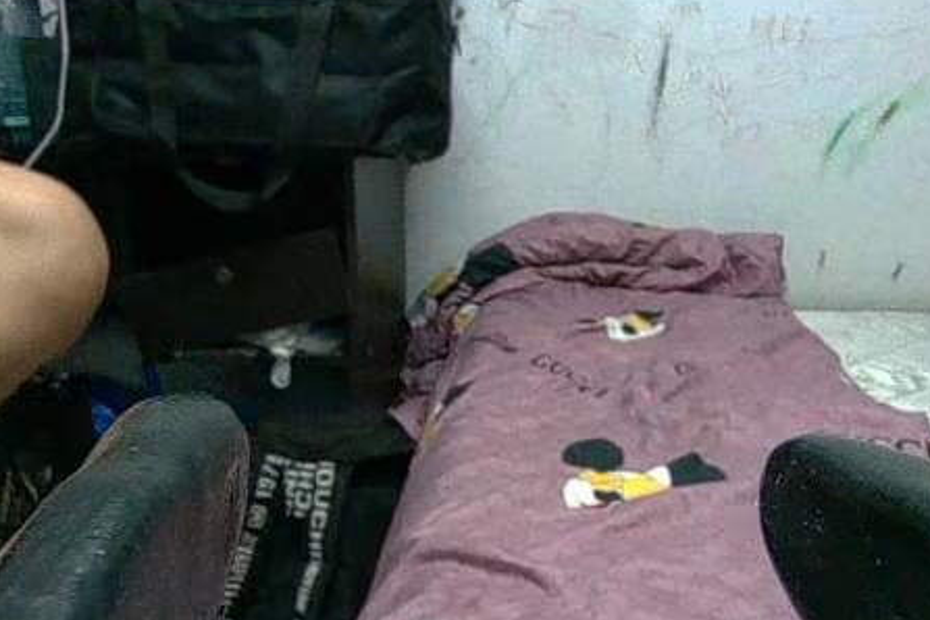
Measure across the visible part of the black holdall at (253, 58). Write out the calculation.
Real size ≈ 42.5 cm
Endpoints: (71, 58), (450, 58)
Size in the image = 450 - 71 = 379 px
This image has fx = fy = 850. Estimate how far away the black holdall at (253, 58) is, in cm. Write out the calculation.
Depth = focal length × real size / size in the image = 850 × 42.5 / 379 = 95.3 cm
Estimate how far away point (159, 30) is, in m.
0.914
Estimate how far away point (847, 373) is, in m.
0.937
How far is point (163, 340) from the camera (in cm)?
106.9
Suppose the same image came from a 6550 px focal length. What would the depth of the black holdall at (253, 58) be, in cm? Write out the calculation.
Depth = focal length × real size / size in the image = 6550 × 42.5 / 379 = 734.5 cm
